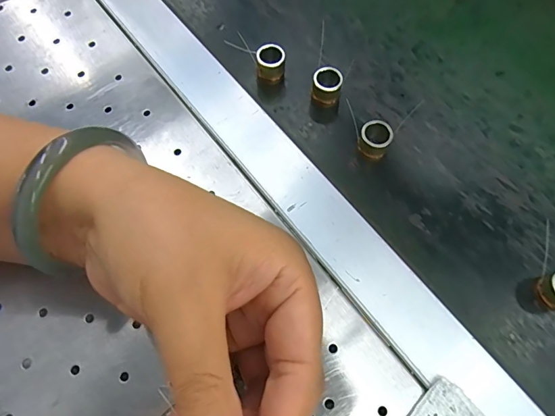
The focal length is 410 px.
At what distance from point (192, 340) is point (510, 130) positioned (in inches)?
10.19

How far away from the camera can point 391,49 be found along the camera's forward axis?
312mm

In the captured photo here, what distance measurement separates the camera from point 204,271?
143 mm

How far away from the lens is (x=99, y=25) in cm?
30.5

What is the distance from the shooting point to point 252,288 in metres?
0.153

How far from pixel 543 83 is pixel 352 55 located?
13.9 cm

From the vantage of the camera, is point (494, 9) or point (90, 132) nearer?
point (90, 132)

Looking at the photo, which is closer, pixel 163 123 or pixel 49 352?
pixel 49 352

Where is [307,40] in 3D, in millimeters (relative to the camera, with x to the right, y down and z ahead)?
(23, -126, 309)

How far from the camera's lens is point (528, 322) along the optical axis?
0.234 metres

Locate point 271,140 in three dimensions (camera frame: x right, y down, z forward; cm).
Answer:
(-0.4, -4.5, 27.4)

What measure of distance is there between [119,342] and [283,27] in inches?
9.70

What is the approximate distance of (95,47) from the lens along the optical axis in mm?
301

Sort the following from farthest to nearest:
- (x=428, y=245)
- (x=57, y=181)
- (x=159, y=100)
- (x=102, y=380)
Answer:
(x=159, y=100) > (x=428, y=245) > (x=102, y=380) > (x=57, y=181)

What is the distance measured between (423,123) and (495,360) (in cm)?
15.5

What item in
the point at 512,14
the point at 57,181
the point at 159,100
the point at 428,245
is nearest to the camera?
the point at 57,181

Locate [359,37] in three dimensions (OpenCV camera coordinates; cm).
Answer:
(6.3, -13.1, 31.5)

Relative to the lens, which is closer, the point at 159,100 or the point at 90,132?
the point at 90,132

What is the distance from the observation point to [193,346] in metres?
0.130

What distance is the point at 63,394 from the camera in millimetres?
219

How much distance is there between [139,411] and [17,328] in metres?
0.085

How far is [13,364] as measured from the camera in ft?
0.742

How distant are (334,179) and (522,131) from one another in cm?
13.6
